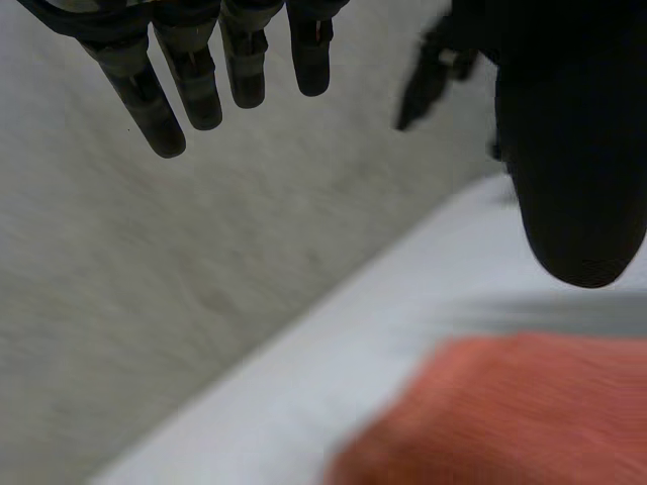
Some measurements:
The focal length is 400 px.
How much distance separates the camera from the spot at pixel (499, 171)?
93.1cm

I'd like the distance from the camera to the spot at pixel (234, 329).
62.2cm

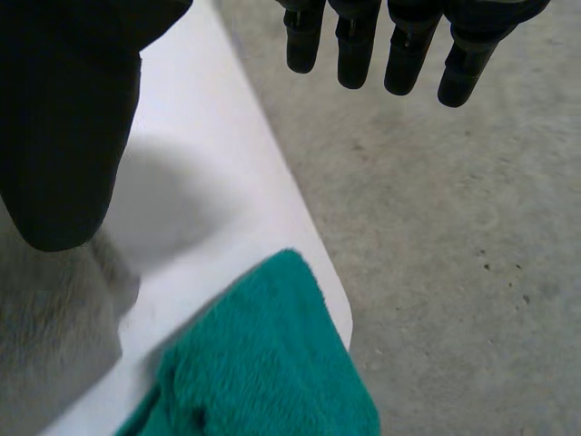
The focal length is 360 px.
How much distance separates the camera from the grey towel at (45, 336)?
13.9cm

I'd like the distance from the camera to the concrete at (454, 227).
51.2cm

